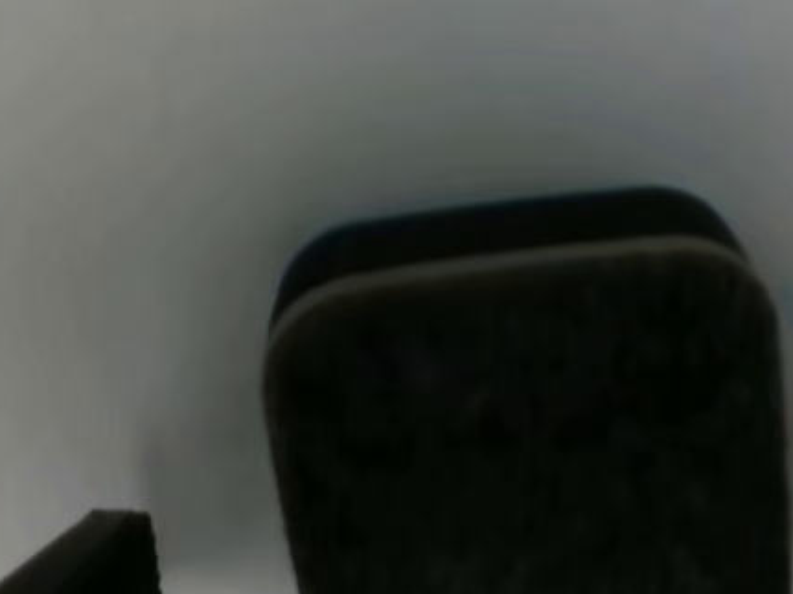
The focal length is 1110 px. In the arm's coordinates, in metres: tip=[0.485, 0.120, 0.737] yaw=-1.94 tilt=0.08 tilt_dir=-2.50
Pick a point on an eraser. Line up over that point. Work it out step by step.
Eraser: at (532, 462)
Where the gripper would land: (513, 542)
Error right in the image ≈ 0.001 m
Error up in the image ≈ 0.017 m
Image right, in the arm's axes = (cos(yaw), sin(yaw)) = (cos(-1.94), sin(-1.94)) = (-0.361, -0.933)
Image up, in the arm's axes = (-sin(yaw), cos(yaw)) = (0.933, -0.361)
Move = error right × image right + error up × image up = 0.001 × (-0.361, -0.933) + 0.017 × (0.933, -0.361) = (0.016, -0.007) m
Target = tip + move = (0.485, 0.120) + (0.016, -0.007) = (0.501, 0.113) m
Length of the move = √(0.016² + (-0.007)²) = 0.017 m
Lined up before moving (within 0.02 m)? 0.017 < 0.02, so yes
